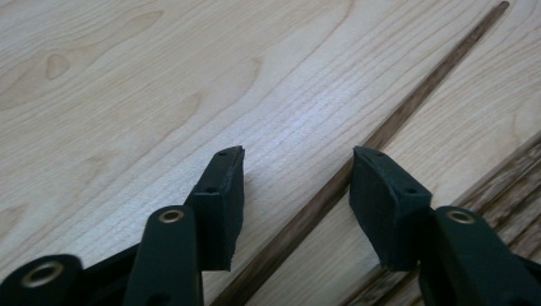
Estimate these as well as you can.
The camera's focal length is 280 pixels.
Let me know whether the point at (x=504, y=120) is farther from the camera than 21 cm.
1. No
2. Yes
1.
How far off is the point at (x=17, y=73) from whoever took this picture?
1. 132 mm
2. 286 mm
1.
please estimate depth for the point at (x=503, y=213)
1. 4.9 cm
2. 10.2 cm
2.
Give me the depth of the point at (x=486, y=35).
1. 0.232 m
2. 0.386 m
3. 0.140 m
3.
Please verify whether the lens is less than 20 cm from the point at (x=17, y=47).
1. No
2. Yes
2.
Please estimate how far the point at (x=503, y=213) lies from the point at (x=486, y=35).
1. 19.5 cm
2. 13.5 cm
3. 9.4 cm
3.
